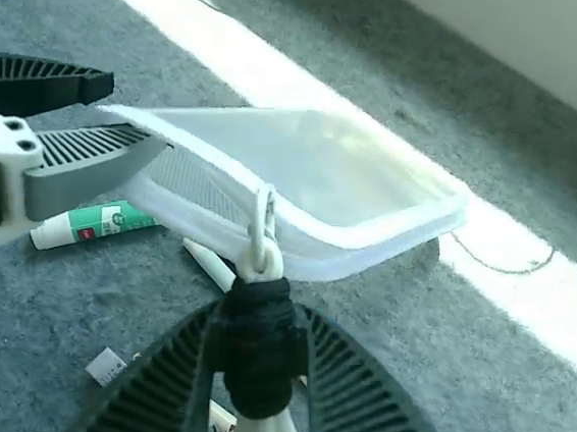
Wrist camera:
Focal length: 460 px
The range from the camera to the small paper tag near (106, 366) is 236 mm.
The spot at pixel (133, 304) is at a depth of 269 mm.
In camera coordinates, the spot at pixel (283, 354) has a depth of 115 mm.
The distance separating the small paper tag near (106, 366) and the spot at pixel (283, 354) is roughly 158 mm.
In the real scene, the spot at pixel (499, 99) and the spot at pixel (555, 182) are separated by 92 mm, point to point.
